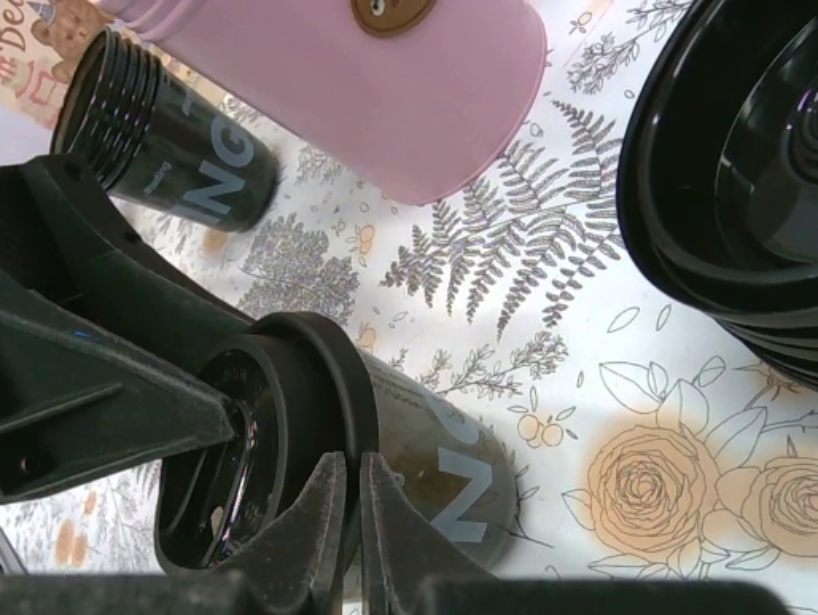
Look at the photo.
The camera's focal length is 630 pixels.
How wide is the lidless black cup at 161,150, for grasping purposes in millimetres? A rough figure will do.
I'd put it at 73 millimetres.

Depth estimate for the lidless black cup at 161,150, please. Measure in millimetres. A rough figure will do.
Approximately 353 millimetres.

